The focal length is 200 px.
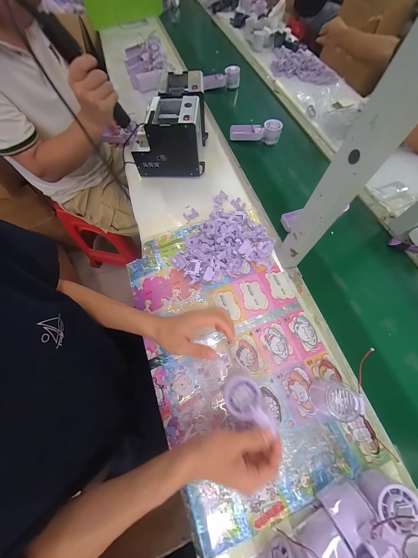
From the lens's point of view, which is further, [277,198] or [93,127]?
[277,198]

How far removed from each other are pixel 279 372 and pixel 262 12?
1767 millimetres

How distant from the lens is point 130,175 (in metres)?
0.643

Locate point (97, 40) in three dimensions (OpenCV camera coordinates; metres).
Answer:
(-0.659, -1.414, 1.164)

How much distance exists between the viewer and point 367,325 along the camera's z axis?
43.3cm

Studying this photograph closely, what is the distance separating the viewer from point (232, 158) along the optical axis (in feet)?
2.169

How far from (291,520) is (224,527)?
0.331 feet

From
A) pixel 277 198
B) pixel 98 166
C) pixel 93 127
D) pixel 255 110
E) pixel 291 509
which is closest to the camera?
pixel 291 509

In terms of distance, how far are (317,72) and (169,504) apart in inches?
62.27

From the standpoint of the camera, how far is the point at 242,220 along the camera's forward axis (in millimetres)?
506

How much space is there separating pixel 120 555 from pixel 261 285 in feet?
2.210

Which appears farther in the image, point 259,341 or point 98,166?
point 98,166

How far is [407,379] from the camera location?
394 millimetres

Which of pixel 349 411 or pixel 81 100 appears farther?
pixel 81 100

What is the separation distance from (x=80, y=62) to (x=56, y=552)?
0.812 m

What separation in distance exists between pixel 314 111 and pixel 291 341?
839 mm

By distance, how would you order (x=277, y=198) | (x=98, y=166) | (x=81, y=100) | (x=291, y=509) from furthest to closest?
(x=98, y=166) → (x=277, y=198) → (x=81, y=100) → (x=291, y=509)

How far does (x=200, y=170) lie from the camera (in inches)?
23.45

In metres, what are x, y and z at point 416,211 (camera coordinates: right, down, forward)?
(0.486, -0.159, 0.460)

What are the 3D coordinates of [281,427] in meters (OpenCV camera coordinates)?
(0.127, 0.260, 0.344)

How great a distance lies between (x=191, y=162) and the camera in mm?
563

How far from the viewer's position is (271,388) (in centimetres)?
36.8

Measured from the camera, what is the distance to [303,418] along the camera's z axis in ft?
1.144
